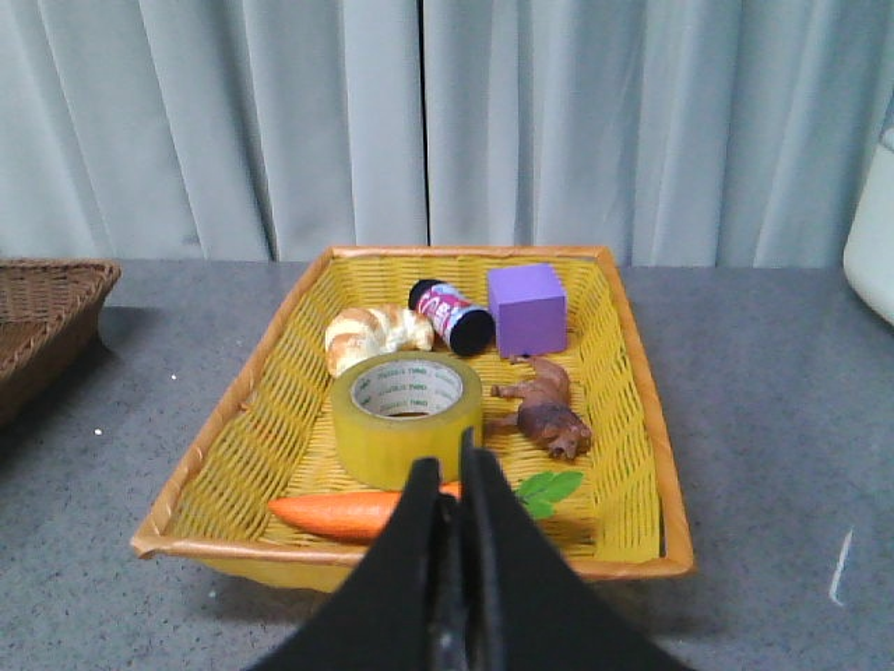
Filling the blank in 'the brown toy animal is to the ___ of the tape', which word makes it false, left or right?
left
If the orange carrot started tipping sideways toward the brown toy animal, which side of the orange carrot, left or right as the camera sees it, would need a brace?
right
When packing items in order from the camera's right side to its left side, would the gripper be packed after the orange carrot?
no
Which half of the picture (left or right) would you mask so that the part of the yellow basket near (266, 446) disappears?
left
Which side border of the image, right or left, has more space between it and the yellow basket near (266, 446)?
right
